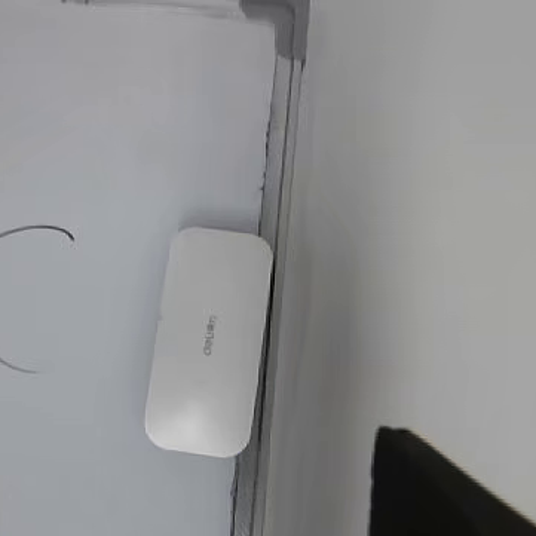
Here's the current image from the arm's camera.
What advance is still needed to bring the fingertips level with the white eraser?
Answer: 287 millimeters
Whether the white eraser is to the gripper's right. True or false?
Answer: True
